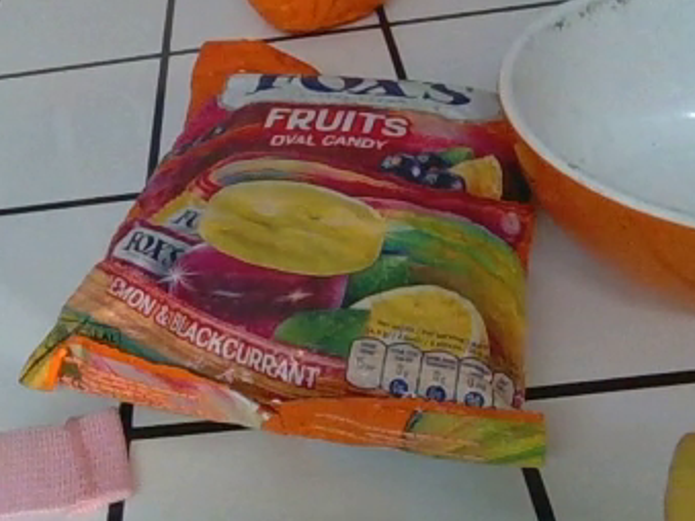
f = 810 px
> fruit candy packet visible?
Yes
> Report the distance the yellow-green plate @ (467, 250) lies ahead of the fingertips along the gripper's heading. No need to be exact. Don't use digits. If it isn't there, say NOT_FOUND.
NOT_FOUND
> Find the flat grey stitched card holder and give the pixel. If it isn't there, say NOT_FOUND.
NOT_FOUND
